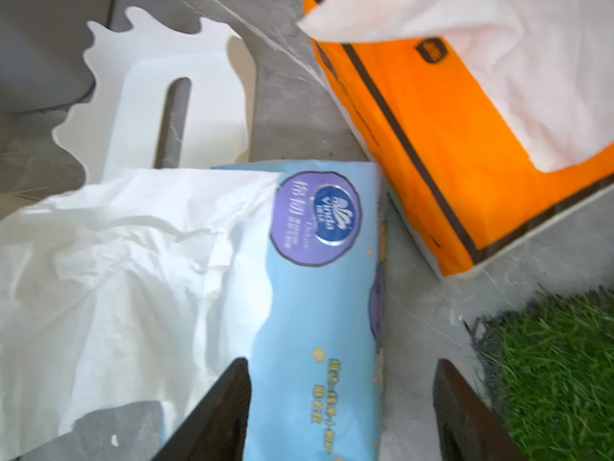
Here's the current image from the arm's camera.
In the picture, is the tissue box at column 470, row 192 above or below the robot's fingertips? above
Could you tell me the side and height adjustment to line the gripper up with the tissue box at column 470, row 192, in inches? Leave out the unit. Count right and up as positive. 2.1, 1.1
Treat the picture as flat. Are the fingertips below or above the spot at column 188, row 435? above
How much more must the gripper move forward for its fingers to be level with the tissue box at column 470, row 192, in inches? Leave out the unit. 2.2
